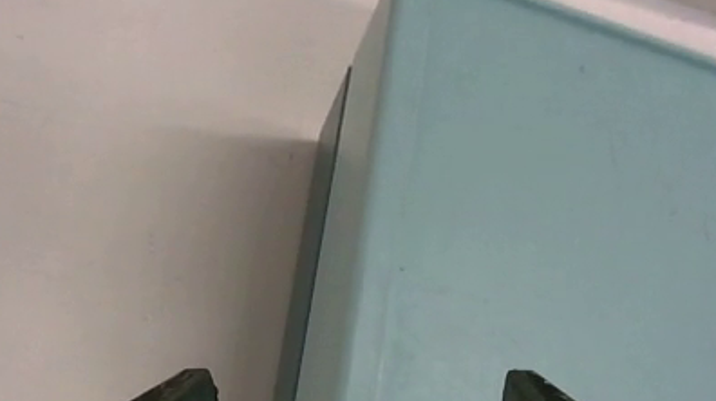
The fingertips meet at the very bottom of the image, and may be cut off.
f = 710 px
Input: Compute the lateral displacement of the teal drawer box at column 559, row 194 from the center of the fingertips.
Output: Right 6.8 cm
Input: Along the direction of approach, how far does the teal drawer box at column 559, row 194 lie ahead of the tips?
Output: 12.2 cm
